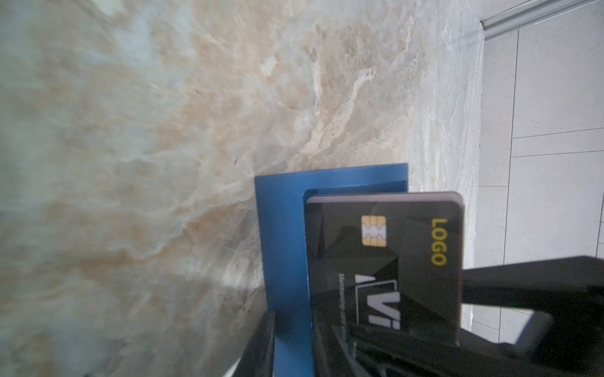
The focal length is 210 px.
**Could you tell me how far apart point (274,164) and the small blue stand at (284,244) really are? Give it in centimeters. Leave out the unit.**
3.3

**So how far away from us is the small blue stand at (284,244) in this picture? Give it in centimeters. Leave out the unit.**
8.7

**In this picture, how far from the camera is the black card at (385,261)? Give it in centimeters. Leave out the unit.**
8.1

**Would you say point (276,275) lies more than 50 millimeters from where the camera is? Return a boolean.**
true

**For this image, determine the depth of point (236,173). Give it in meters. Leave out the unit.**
0.081

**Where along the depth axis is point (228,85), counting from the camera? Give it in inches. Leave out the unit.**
3.0

